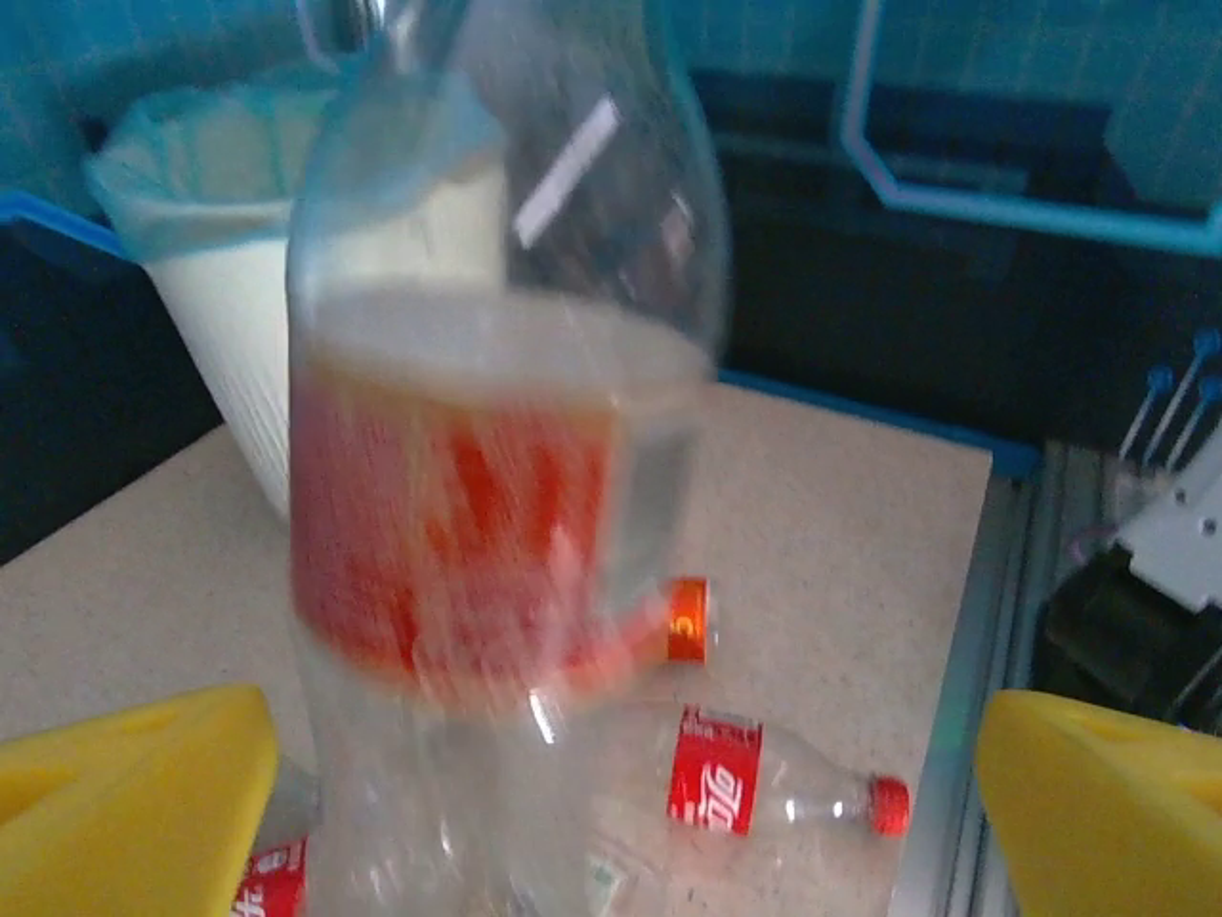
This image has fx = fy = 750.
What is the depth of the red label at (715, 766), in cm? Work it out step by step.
Actual size ≈ 5.9 cm
Endpoints: (706, 829), (723, 715)
Size in the image = sqrt((723 - 706)^2 + (829 - 715)^2) = 115 px
Distance from the camera = focal length * actual size / size in the image = 750 * 5.9 / 115 = 38.5 cm
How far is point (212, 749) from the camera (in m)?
0.08
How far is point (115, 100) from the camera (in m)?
0.59
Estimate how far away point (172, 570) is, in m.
0.60
